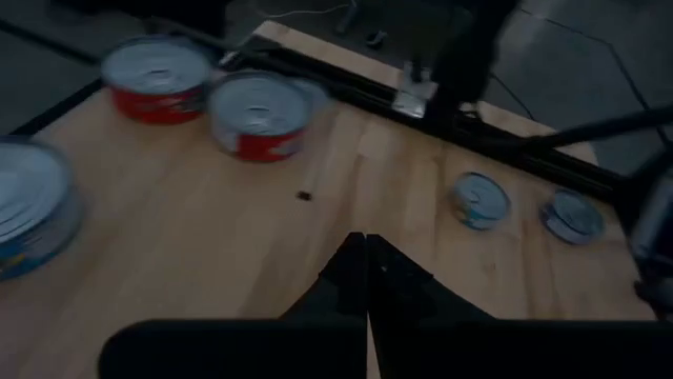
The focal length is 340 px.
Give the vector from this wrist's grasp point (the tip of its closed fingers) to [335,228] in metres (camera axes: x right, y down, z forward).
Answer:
(-0.014, 0.028, 0.333)

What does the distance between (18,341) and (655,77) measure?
199.26 inches

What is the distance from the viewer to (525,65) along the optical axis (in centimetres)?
301.6

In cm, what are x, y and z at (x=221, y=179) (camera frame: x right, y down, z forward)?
(-9.2, -1.0, 26.6)

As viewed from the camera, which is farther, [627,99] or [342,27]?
[627,99]

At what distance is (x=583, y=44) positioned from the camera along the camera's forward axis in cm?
372.1

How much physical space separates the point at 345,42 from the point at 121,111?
247.3 centimetres

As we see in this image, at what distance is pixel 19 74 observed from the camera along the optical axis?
158.8 cm

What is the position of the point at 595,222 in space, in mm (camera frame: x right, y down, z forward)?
(400, 47, 524)

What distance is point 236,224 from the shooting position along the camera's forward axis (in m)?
0.244

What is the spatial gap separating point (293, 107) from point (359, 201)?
0.709ft

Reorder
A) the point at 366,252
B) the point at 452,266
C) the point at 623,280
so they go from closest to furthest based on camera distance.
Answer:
1. the point at 366,252
2. the point at 452,266
3. the point at 623,280

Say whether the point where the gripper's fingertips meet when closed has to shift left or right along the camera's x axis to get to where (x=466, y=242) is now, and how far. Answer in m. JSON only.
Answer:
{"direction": "right", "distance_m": 0.170}

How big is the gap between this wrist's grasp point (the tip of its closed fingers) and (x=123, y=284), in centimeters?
16.9

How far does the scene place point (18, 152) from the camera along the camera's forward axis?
7.93 inches

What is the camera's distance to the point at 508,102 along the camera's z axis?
2545 mm

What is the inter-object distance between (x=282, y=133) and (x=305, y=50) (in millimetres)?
487

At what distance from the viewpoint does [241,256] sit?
229mm

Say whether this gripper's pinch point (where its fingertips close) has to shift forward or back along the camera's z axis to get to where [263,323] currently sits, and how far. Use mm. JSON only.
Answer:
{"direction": "back", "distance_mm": 74}

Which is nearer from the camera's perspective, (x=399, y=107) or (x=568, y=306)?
(x=568, y=306)

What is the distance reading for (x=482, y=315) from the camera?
0.062 metres

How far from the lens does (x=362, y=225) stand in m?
0.455

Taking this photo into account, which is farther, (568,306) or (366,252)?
(568,306)

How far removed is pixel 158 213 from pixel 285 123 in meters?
0.117

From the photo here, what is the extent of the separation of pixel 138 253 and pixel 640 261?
69.8 centimetres

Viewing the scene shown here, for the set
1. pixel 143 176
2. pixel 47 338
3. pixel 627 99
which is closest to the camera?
pixel 47 338

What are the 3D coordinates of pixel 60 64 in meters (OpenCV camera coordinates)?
(-1.396, -0.641, 1.689)
